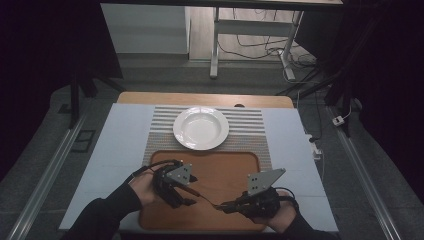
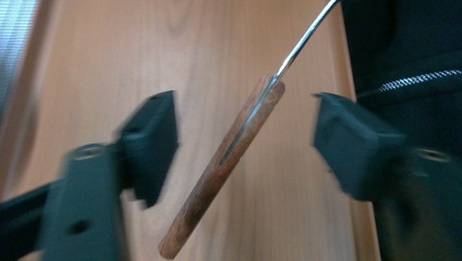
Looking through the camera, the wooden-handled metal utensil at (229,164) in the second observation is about 9.7 cm away.
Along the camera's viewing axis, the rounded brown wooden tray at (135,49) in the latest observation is 20.5 cm out.
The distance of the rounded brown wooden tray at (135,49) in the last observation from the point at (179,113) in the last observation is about 7.3 cm.
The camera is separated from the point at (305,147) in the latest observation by 17.7 cm.
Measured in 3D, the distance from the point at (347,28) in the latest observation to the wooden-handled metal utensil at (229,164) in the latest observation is 18.5 cm.
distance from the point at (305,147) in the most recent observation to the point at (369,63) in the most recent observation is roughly 8.8 cm
